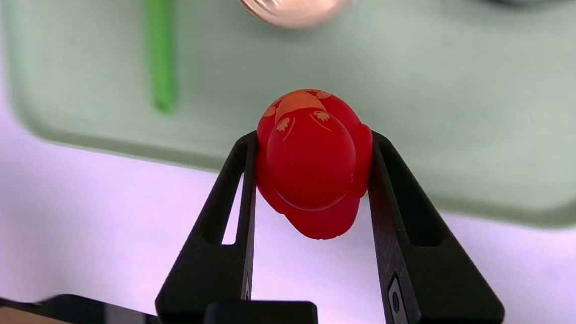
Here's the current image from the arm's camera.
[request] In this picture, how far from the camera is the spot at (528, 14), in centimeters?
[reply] ~16.6 centimeters
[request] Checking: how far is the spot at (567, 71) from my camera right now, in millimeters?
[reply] ~170 millimeters
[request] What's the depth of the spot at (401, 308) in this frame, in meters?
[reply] ~0.072 meters
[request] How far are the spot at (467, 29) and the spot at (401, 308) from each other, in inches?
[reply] ~6.3 inches
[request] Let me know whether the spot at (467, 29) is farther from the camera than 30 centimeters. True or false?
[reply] false
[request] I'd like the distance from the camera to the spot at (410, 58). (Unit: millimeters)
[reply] ~181 millimeters
